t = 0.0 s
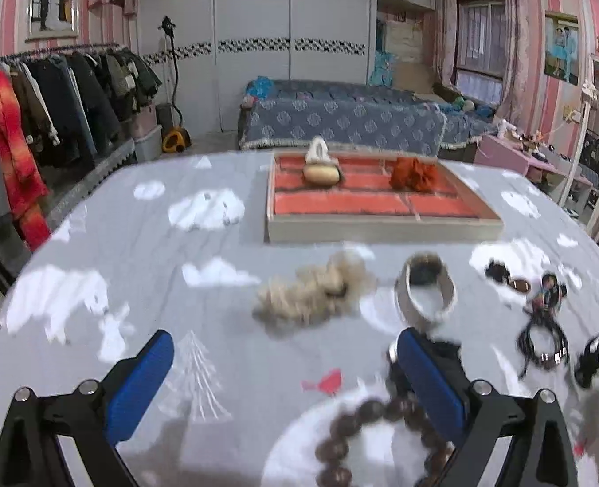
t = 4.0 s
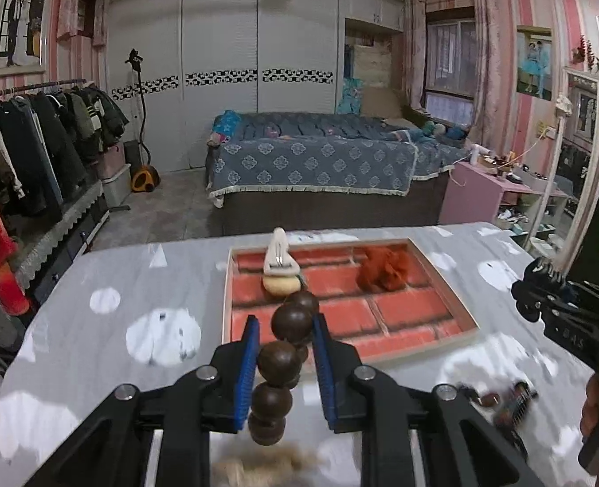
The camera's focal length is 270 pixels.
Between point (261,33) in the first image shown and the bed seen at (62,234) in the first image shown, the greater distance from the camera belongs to point (261,33) in the first image shown.
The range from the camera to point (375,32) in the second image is 293.5 cm.
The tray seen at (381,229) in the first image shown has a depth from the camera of 30.9 cm.
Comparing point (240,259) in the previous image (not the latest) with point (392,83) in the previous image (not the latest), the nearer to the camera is point (240,259) in the previous image (not the latest).
